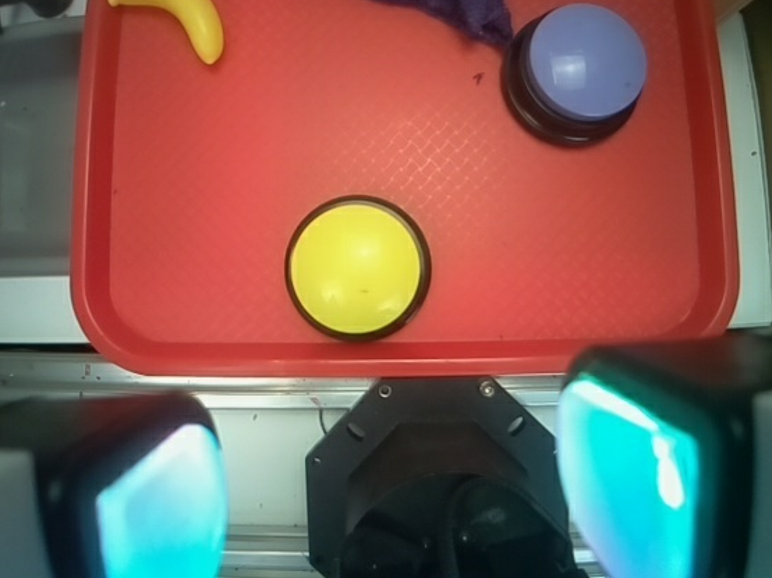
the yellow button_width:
8.0 centimetres
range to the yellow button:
25.0 centimetres
